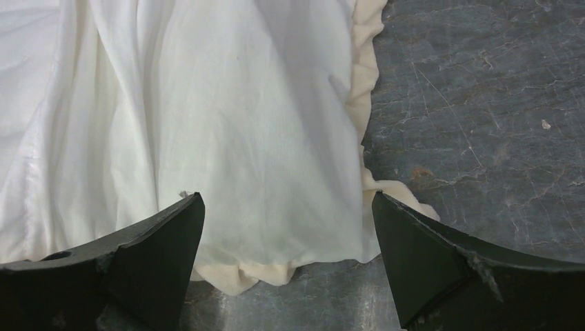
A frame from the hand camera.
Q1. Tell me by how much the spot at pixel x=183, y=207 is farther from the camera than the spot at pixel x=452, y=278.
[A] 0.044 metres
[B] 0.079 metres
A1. [A]

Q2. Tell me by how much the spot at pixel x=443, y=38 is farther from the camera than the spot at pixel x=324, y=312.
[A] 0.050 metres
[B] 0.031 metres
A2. [A]

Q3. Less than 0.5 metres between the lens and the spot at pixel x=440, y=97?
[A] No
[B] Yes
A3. [B]

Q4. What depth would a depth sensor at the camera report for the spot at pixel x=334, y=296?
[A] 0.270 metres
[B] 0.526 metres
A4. [A]

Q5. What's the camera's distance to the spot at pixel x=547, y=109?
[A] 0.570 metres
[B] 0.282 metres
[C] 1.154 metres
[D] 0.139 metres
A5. [B]

